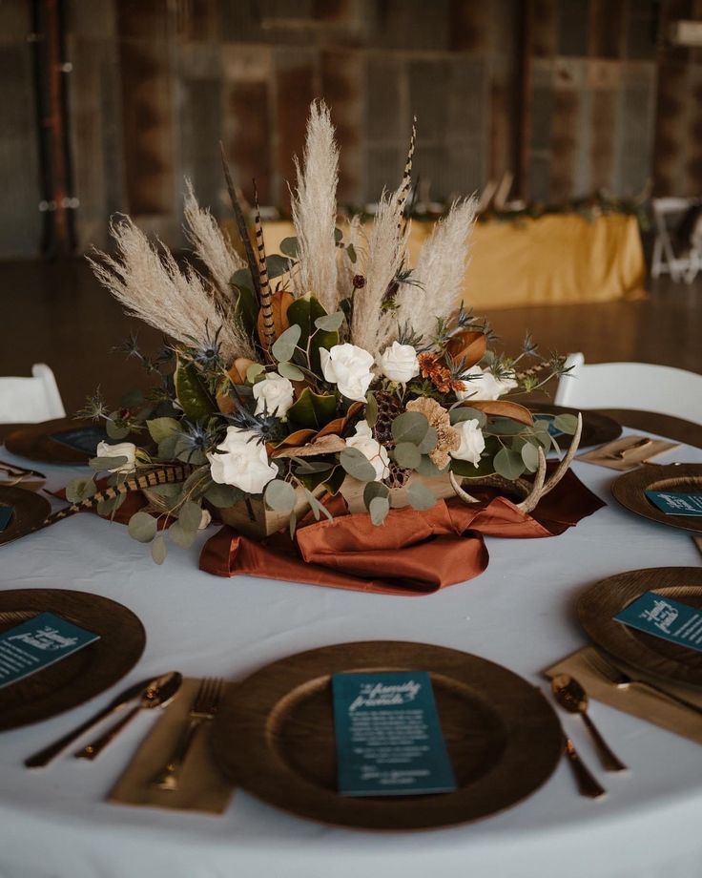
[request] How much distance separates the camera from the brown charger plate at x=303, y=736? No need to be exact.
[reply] Its depth is about 137 centimeters.
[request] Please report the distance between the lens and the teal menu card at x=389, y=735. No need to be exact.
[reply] It's about 136 centimeters away.
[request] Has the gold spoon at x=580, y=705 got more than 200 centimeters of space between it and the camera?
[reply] No.
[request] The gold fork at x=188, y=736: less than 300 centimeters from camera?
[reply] Yes.
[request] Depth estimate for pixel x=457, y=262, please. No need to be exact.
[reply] Around 179 centimeters.
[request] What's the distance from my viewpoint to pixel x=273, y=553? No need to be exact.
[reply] About 176 centimeters.
